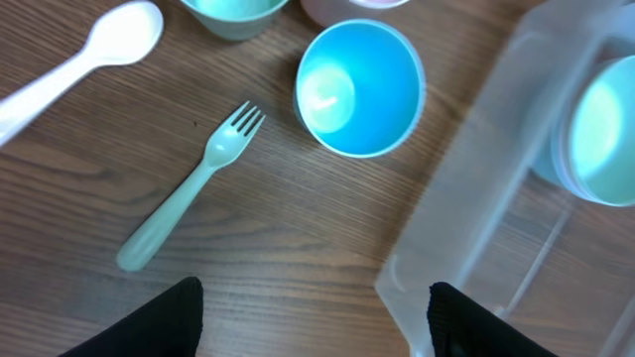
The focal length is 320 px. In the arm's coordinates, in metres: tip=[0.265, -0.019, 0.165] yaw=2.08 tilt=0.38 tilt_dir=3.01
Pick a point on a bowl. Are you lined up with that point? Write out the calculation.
Bowl: pixel (360, 80)
Spot straight below the gripper: (267, 187)
Offset right in the picture ~ 0.071 m
Offset up in the picture ~ 0.085 m
Picture right, in the arm's axes = (cos(yaw), sin(yaw)) = (cos(2.08), sin(2.08)) = (-0.487, 0.873)
Picture up, in the arm's axes = (-sin(yaw), cos(yaw)) = (-0.873, -0.487)
Move = offset right * picture right + offset up * picture up = 0.071 * (-0.487, 0.873) + 0.085 * (-0.873, -0.487) = (-0.109, 0.021) m
Goal = tip + move = (0.265, -0.019) + (-0.109, 0.021) = (0.156, 0.002) m
Length of the move = sqrt((-0.109)**2 + 0.021**2) = 0.111 m
Lined up (within 0.02 m)? 0.111 >= 0.02, so no
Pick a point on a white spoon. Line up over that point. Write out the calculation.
White spoon: pixel (124, 36)
Spot straight below the gripper: (267, 187)
Offset right in the picture ~ -0.097 m
Offset up in the picture ~ 0.111 m
Picture right, in the arm's axes = (cos(yaw), sin(yaw)) = (cos(2.08), sin(2.08)) = (-0.487, 0.873)
Picture up, in the arm's axes = (-sin(yaw), cos(yaw)) = (-0.873, -0.487)
Move = offset right * picture right + offset up * picture up = -0.097 * (-0.487, 0.873) + 0.111 * (-0.873, -0.487) = (-0.050, -0.139) m
Goal = tip + move = (0.265, -0.019) + (-0.050, -0.139) = (0.215, -0.158) m
Length of the move = sqrt((-0.050)**2 + (-0.139)**2) = 0.148 m
Lined up to begin with (within 0.02 m)? 0.148 >= 0.02, so no
